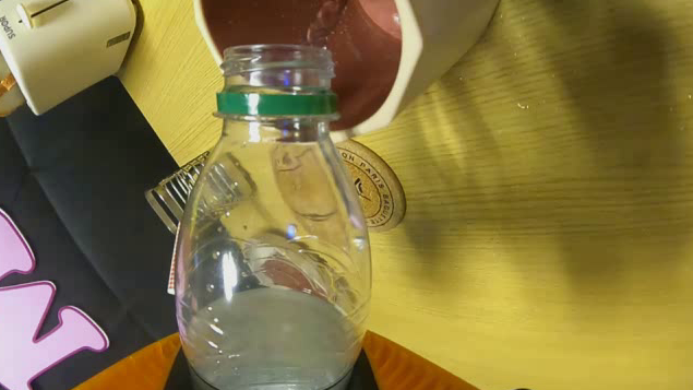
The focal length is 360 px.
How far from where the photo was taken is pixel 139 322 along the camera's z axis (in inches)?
20.58

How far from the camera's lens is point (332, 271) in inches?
3.66

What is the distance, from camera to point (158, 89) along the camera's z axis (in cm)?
41.8

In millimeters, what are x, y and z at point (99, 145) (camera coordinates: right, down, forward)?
(-445, -104, 535)

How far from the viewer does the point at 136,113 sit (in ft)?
1.901

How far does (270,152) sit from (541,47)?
0.499 feet

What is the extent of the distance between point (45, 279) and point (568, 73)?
73.9 cm

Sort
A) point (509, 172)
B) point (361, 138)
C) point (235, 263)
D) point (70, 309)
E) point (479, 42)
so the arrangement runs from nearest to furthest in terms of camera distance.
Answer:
1. point (235, 263)
2. point (479, 42)
3. point (509, 172)
4. point (361, 138)
5. point (70, 309)

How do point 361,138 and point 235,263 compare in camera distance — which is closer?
point 235,263

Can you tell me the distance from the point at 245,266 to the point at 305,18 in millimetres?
129

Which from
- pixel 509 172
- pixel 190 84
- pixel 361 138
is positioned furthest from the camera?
pixel 190 84

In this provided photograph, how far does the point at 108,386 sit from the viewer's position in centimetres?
7.8

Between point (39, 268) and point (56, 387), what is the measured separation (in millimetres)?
279

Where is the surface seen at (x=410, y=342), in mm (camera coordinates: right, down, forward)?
(96, 227, 445)

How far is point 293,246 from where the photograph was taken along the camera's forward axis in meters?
0.087

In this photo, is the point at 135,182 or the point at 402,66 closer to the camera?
the point at 402,66

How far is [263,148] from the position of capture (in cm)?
8.5

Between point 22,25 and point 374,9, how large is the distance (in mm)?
342

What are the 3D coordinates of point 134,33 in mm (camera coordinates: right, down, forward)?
(-263, -244, 358)

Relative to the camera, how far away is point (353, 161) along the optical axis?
279 mm

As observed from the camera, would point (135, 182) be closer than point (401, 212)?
No

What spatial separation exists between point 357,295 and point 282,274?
1.03 inches

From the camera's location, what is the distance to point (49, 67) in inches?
10.06
